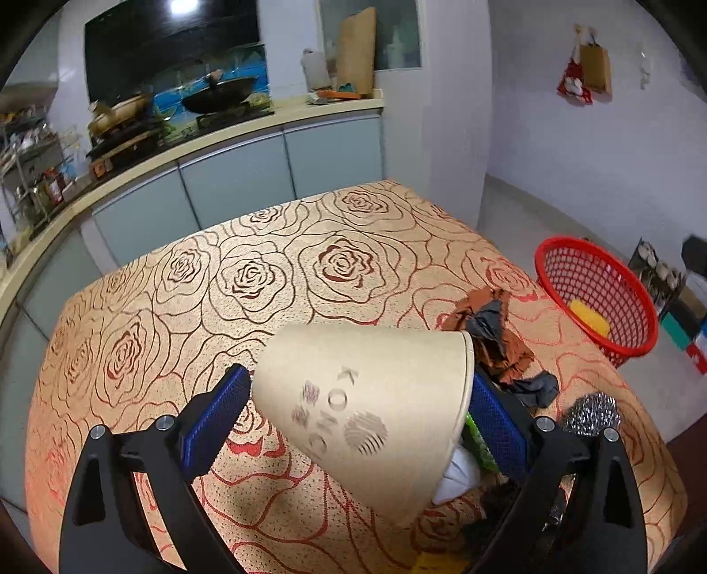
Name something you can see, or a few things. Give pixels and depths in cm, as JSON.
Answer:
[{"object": "cup", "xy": [367, 420], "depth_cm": 8.8}, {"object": "white wad", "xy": [460, 477], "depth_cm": 10.3}]

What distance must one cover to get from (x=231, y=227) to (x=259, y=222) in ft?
0.14

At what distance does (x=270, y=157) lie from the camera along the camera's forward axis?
0.80 m

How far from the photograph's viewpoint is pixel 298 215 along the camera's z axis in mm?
364

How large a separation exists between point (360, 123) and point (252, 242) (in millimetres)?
794

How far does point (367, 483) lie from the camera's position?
0.281ft

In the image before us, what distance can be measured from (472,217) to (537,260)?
0.91 meters

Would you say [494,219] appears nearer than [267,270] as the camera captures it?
No

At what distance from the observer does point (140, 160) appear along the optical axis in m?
0.63

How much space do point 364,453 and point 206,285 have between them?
0.26 metres

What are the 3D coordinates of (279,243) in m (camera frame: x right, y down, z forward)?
(-0.088, -0.061, 0.318)

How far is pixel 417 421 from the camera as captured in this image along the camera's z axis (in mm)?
83

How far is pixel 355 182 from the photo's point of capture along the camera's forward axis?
1.02 m

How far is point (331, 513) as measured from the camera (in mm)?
117

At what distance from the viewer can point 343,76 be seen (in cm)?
86.3

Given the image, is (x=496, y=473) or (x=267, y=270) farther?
(x=267, y=270)

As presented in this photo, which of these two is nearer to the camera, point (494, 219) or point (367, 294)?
point (367, 294)

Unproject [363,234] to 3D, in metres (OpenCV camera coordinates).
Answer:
(0.013, -0.069, 0.312)
